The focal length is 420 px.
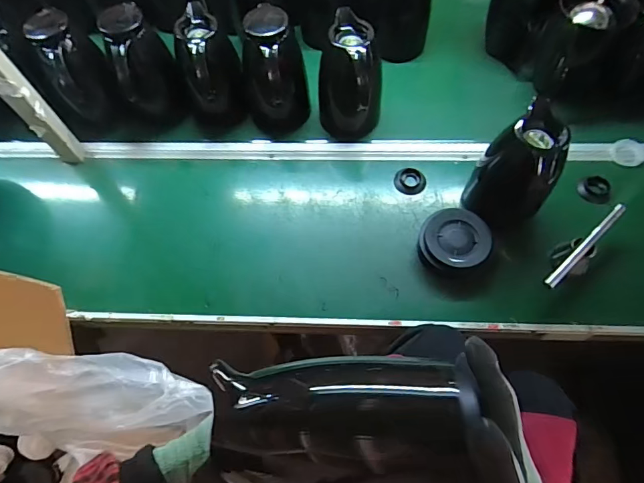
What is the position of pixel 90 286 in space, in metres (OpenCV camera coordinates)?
(-0.436, 0.085, 0.787)

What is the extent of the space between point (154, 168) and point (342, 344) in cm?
84.1

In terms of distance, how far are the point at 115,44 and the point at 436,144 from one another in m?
0.628

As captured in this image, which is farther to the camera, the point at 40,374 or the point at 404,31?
the point at 404,31

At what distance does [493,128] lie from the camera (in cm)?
82.8

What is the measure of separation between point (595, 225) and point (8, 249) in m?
1.120

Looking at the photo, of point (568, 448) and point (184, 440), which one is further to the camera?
point (568, 448)

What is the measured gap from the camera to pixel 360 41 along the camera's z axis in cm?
72.9

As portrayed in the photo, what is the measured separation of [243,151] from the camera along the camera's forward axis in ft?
2.808

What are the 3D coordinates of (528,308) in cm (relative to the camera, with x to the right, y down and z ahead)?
(37.4, 12.1, 75.2)

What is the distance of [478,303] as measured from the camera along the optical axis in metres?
0.711

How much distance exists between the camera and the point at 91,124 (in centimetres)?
88.3

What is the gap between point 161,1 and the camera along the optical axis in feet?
3.171

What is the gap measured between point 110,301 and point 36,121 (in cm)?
35.6

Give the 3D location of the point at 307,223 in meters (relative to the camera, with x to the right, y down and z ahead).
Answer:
(-0.026, -0.035, 0.782)

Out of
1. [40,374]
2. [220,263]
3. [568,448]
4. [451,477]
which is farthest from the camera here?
[220,263]

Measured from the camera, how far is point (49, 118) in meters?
0.768

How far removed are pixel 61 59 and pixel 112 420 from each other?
2.059 ft

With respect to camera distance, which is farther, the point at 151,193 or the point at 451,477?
the point at 151,193

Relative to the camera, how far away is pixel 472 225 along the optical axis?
0.723m

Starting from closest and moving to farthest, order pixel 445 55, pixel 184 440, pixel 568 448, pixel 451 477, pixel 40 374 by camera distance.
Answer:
pixel 451 477 → pixel 184 440 → pixel 40 374 → pixel 568 448 → pixel 445 55

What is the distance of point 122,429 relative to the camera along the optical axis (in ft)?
1.956

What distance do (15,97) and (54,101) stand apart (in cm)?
14.4
